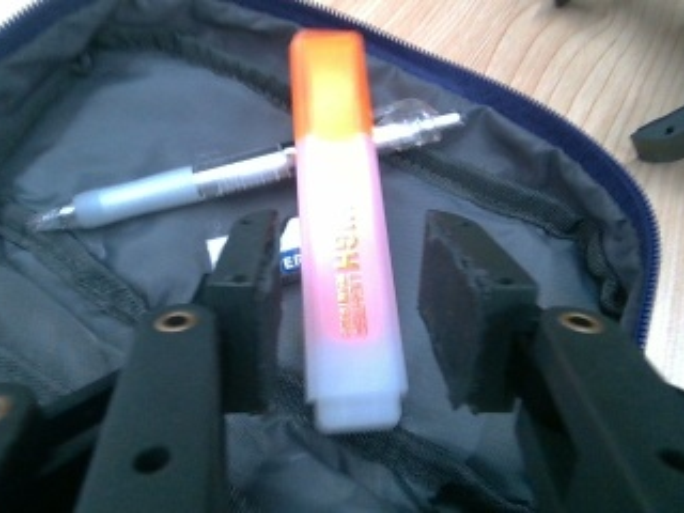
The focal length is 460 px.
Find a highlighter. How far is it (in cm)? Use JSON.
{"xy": [355, 377], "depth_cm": 10.0}
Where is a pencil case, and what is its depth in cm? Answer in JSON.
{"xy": [114, 90], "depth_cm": 16.8}
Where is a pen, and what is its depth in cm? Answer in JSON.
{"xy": [409, 127], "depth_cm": 16.2}
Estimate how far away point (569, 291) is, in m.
0.15
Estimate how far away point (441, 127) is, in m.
0.17
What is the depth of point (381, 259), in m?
0.11
